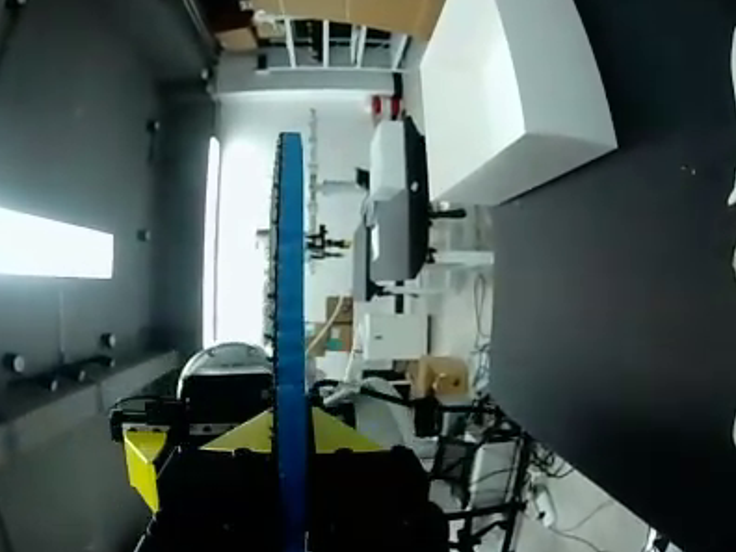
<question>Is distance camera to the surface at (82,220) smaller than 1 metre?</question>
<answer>No</answer>
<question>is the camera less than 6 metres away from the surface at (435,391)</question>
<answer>Yes</answer>
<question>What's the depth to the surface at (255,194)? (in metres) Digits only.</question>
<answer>4.54</answer>
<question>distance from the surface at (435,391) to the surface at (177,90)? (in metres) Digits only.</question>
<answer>4.69</answer>
